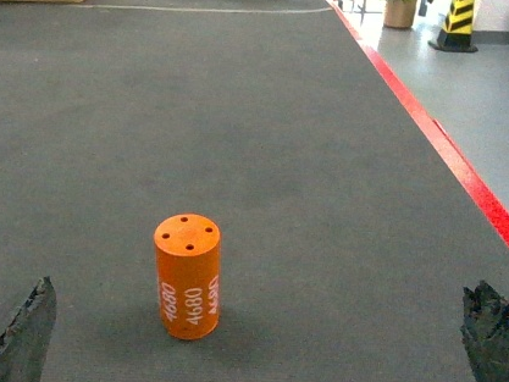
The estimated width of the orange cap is 4 centimeters.
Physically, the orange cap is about 9 centimeters in length.
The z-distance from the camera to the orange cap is 32 centimeters.
